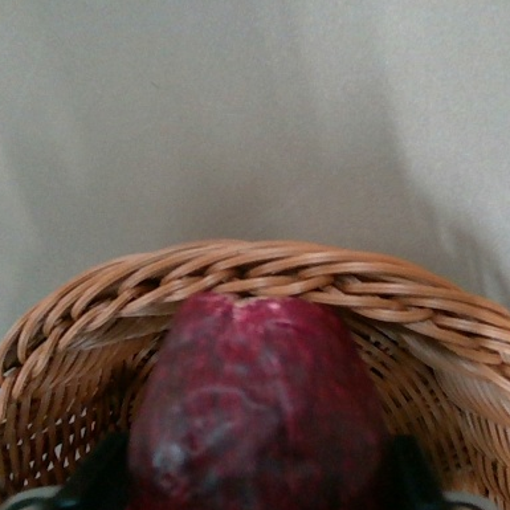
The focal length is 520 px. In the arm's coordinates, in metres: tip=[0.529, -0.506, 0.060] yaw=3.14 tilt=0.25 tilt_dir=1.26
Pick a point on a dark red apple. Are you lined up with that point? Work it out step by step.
Dark red apple: at (256, 429)
Where the gripper would land: (277, 377)
Error right in the picture ≈ 0.005 m (measured parallel to the ground, though from here the point appears left of the landing spot)
Error up in the picture ≈ 0.038 m (measured parallel to the ground, though from here the point appears below the landing spot)
Picture right, in the arm's axes = (cos(yaw), sin(yaw)) = (cos(3.14), sin(3.14)) = (-1.000, 0.002)
Picture up, in the arm's axes = (-sin(yaw), cos(yaw)) = (-0.002, -1.000)
Move = error right * picture right + error up * picture up = 0.005 * (-1.000, 0.002) + 0.038 * (-0.002, -1.000) = (-0.005, -0.038) m
New position = tip + move = (0.529, -0.506) + (-0.005, -0.038) = (0.524, -0.544) m
Length of the move = sqrt((-0.005)^2 + (-0.038)^2) = 0.038 m
Lined up (within 0.02 m)? 0.038 >= 0.02, so no
